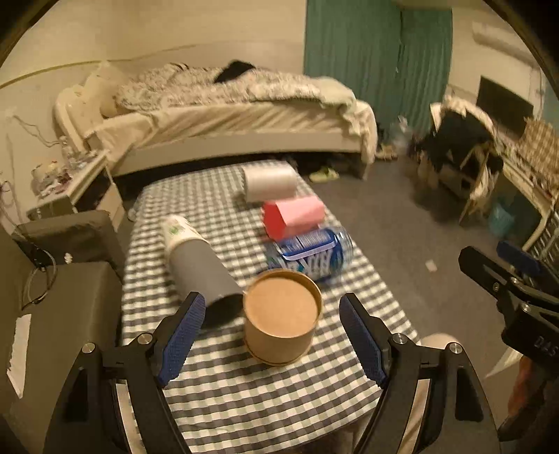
Estimate the camera's range to the point at (412, 105). I need it in inches. Roughly is fine. Say it as you would aloud.
eighty-eight inches
From the camera, how far is the point at (251, 112) (inches)? Roughly is fine. Say it as you would aloud.
forty-three inches
Compute the norm of the vector from the point at (209, 372) to the point at (386, 211). I need it in inches. Roughly is fine. Say it as you would aloud.
fifty-seven inches
what is distance of the point at (452, 274) to the camera
I need it in inches. Roughly is fine. Say it as you would aloud.
thirty-six inches
Camera distance of the point at (219, 291) (inches)? Roughly is fine. Say it as you would aloud.
nine inches
Under 170 inches from the camera, the point at (411, 85)? Write 1 for yes and 0 for no.
1
Could you check if the point at (209, 372) is closer to the camera than 13 inches? Write 1 for yes and 0 for no.
1
The point at (386, 211) is less than 70 inches from camera, true? Write 1 for yes and 0 for no.
1
